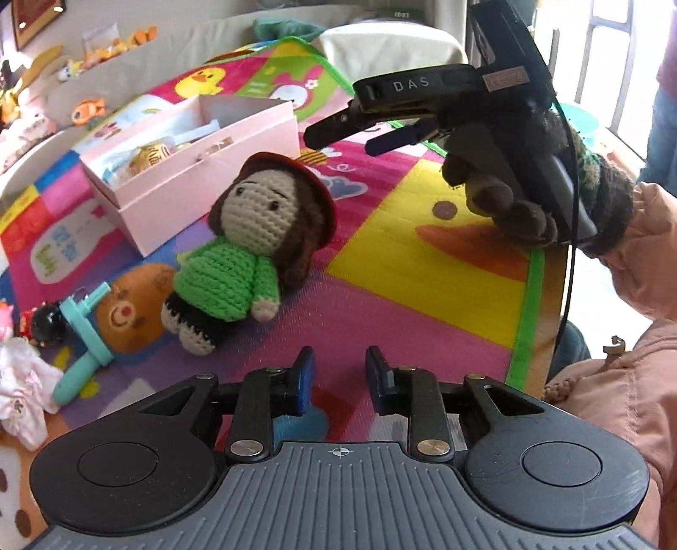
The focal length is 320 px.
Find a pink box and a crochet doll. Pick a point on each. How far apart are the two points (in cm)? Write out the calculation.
Pink box: pixel (160, 201), depth ~ 22.2 cm
Crochet doll: pixel (269, 224), depth ~ 17.2 cm
Offset across the image ~ 11.1 cm
Depth offset = 22.2 - 17.2 = 5.0 cm
Total distance = sqrt(offset across the image**2 + depth offset**2) = sqrt(11.1**2 + 5.0**2) = 12.2 cm
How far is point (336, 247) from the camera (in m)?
0.231
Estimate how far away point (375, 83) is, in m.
0.151
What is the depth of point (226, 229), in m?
0.177
